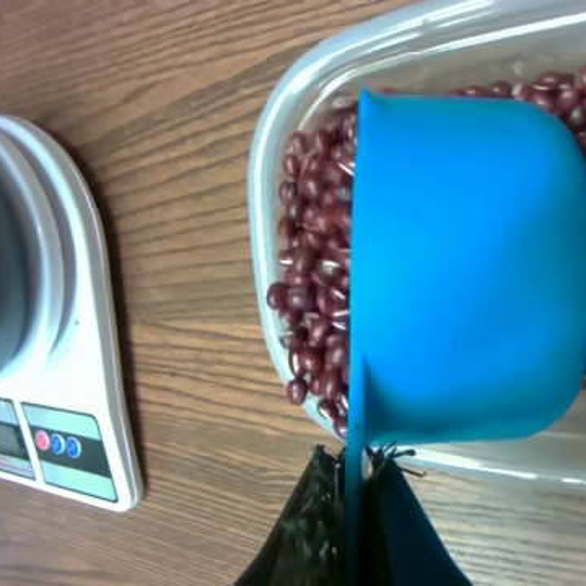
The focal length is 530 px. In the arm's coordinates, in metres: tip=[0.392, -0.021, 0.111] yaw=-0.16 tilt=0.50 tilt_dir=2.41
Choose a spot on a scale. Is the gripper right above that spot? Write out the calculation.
Scale: pixel (43, 424)
Going straight down, the gripper lands at: (496, 337)
Error right in the picture ~ -0.252 m
Error up in the picture ~ -0.077 m
Picture right, in the arm's axes = (cos(yaw), sin(yaw)) = (cos(-0.16), sin(-0.16)) = (0.987, -0.159)
Picture up, in the arm's axes = (-sin(yaw), cos(yaw)) = (0.159, 0.987)
Move = error right * picture right + error up * picture up = -0.252 * (0.987, -0.159) + (-0.077) * (0.159, 0.987) = (-0.261, -0.036) m
Goal = tip + move = (0.392, -0.021) + (-0.261, -0.036) = (0.131, -0.057) m
Distance to move = sqrt((-0.261)**2 + (-0.036)**2) = 0.263 m
Lined up (within 0.02 m)? 0.263 >= 0.02, so no
